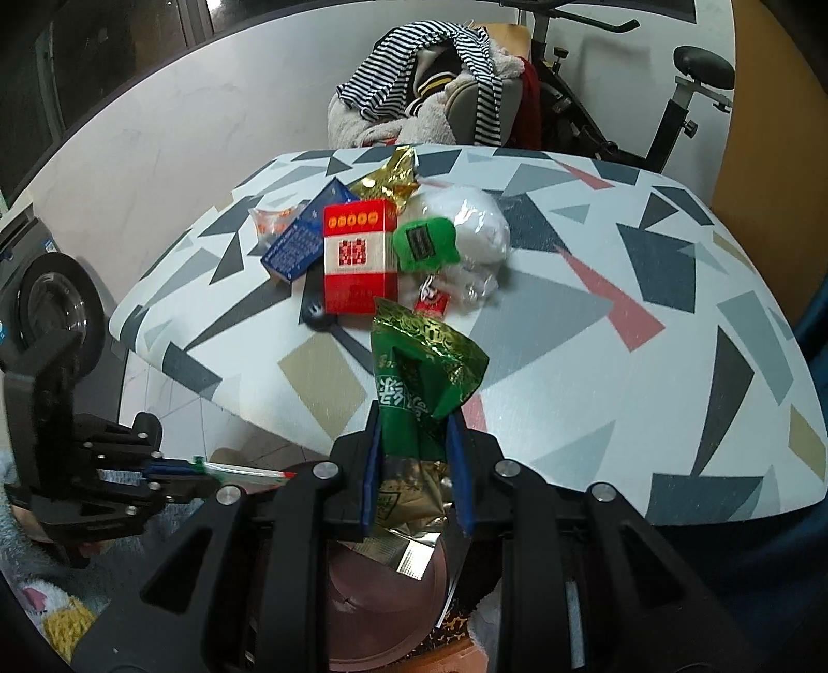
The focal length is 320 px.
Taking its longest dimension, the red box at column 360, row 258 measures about 8.7 cm.
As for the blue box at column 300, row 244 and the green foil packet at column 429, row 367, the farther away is the blue box.
